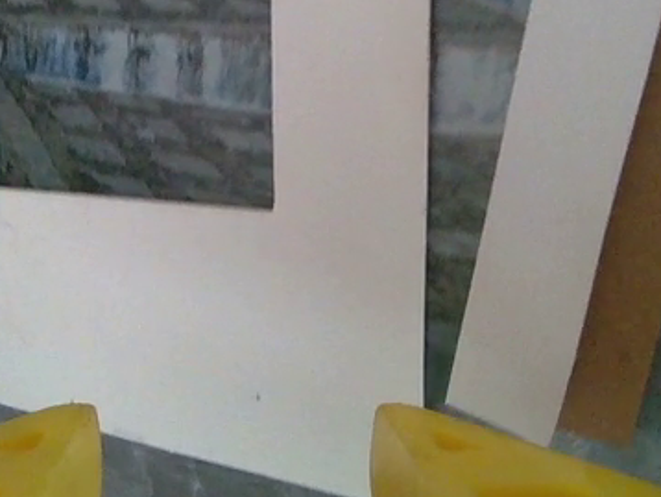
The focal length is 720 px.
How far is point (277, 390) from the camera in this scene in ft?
0.427

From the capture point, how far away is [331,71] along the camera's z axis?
0.112 metres

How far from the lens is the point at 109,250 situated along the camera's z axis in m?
0.136

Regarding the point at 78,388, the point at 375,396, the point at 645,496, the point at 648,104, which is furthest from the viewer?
the point at 78,388

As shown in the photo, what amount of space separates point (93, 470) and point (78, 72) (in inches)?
2.87

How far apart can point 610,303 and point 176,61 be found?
0.078 m

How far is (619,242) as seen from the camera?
0.106 m

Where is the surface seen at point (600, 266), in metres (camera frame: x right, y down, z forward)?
(0.037, 0.002, 0.107)

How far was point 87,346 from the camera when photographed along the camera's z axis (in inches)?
5.66

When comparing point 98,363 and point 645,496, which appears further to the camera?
point 98,363

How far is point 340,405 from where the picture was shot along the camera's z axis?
127 millimetres

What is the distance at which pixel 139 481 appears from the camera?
0.493 ft

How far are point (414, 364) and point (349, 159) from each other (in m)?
0.034

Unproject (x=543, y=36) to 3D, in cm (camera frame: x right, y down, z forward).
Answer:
(2.9, -2.9, 10.0)

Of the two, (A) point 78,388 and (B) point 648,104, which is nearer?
(B) point 648,104

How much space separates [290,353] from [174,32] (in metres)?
0.059

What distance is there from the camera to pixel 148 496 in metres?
0.150

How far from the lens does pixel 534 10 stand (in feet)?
0.328

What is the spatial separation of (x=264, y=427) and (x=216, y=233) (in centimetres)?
3.6

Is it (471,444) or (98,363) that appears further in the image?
(98,363)

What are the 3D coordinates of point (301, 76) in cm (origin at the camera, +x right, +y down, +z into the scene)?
(-0.5, -2.7, 11.3)

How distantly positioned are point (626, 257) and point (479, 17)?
1.53 inches

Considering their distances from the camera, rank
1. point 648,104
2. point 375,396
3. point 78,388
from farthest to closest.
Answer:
point 78,388, point 375,396, point 648,104
